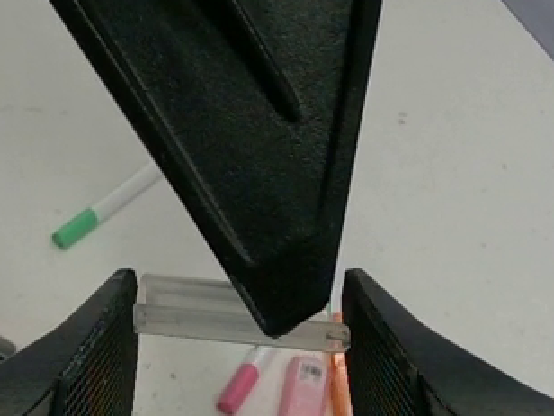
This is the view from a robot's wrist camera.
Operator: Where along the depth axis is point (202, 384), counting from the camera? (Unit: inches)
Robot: 16.3
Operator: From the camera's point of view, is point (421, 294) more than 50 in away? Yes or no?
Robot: no
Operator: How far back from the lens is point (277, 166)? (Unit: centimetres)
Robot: 11.9
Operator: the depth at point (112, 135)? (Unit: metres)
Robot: 0.514
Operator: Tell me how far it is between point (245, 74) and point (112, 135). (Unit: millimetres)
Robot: 412
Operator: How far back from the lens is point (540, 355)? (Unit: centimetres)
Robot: 50.3
